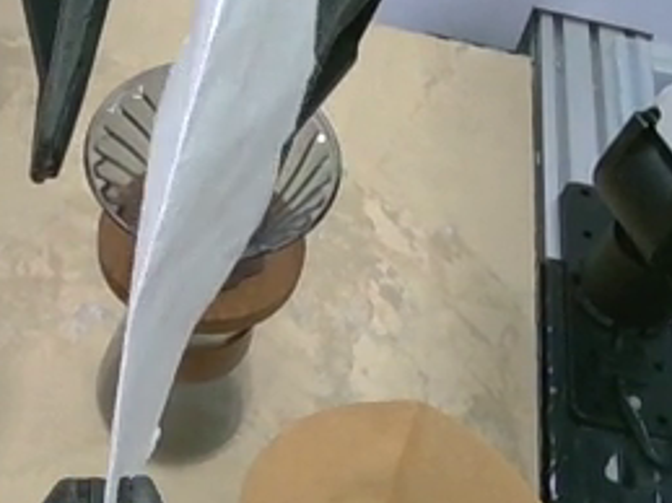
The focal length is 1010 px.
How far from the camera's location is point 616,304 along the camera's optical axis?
0.673 m

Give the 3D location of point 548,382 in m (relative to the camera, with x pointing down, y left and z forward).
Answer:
(0.082, -0.129, 0.652)

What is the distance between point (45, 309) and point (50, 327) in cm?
1.4

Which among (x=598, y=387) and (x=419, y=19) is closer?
(x=598, y=387)

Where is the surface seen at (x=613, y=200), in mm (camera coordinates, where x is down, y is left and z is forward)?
(-28, -159, 631)

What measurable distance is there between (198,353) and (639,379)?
0.310 m

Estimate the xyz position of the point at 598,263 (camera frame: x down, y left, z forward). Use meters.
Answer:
(0.009, -0.162, 0.676)

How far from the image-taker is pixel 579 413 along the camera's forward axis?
0.640 metres

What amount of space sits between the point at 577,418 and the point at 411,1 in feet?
1.375

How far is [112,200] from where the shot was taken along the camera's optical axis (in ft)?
1.368

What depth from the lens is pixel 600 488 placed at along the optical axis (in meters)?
0.612

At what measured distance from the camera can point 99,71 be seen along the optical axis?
75.0 cm

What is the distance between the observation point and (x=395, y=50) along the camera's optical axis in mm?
839

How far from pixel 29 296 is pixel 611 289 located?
0.365 m

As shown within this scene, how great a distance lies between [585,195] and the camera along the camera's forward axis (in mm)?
759

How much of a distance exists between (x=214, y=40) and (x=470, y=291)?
1.910 feet

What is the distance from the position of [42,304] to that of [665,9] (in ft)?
1.861

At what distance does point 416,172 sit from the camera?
2.474ft

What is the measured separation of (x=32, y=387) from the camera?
0.568 m
